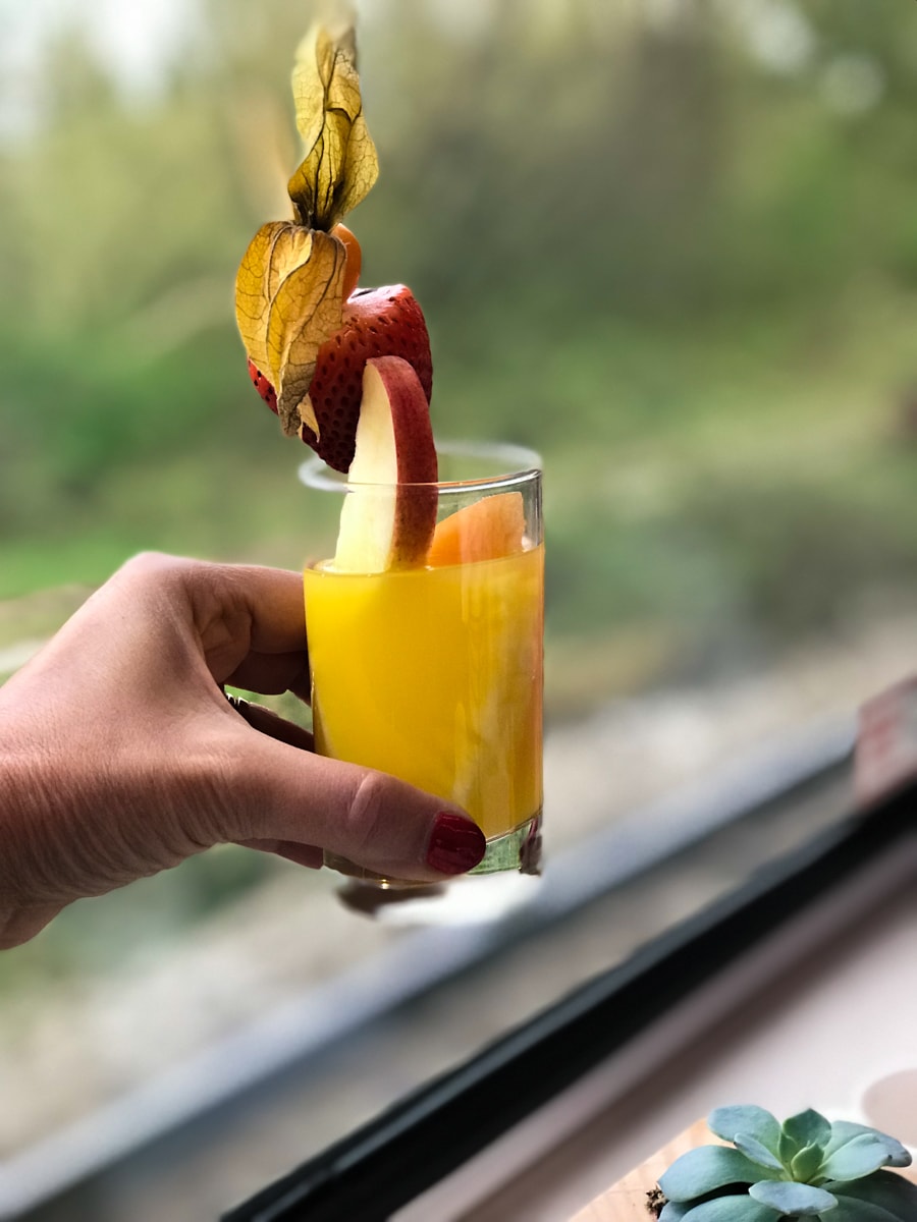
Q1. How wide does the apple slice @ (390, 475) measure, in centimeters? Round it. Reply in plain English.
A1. I'd estimate 2 centimeters.

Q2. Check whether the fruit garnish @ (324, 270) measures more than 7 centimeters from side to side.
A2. No

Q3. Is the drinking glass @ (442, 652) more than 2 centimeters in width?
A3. Yes

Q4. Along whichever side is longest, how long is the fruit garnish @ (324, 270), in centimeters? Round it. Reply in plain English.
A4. Estimated 10 centimeters.

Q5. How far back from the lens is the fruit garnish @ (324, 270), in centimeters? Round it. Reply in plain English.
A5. Its depth is about 41 centimeters.

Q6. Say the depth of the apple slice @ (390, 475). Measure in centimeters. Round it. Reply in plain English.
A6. I'd estimate 43 centimeters.

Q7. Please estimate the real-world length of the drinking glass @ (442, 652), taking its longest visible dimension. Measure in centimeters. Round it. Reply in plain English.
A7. It measures roughly 11 centimeters.

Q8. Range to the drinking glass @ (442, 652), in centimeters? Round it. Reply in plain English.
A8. It's 44 centimeters away.

